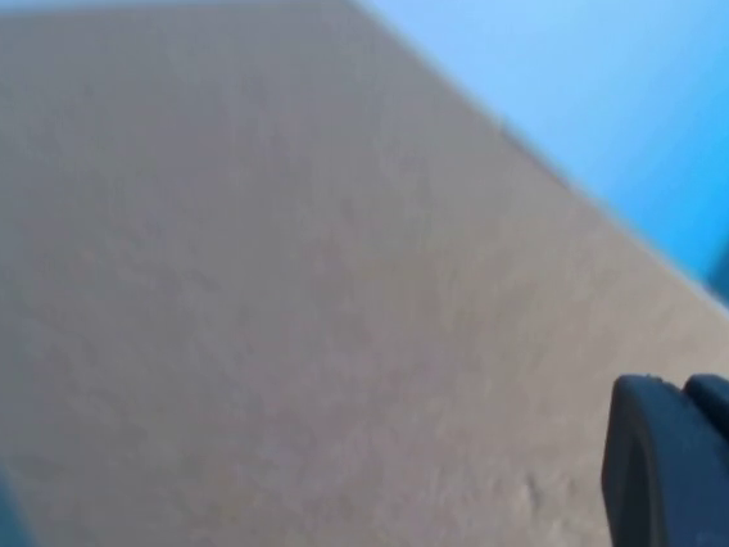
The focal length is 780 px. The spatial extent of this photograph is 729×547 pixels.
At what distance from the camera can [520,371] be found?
11.24 inches

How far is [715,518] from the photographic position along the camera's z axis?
76mm

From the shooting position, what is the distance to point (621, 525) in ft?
0.35

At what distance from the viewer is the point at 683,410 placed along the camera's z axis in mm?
100

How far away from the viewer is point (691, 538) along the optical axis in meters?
0.07

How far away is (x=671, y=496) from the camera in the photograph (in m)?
0.08

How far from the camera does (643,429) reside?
0.319ft
